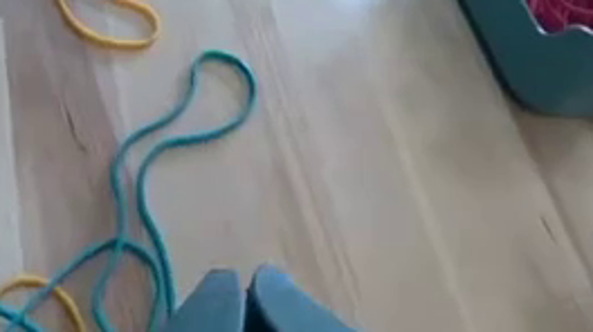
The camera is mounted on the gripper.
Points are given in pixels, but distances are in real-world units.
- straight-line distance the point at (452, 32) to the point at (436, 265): 15.8 cm.
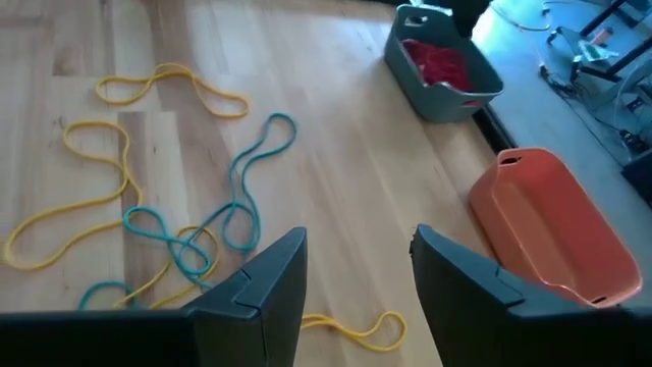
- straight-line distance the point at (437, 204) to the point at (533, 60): 301.1 cm.
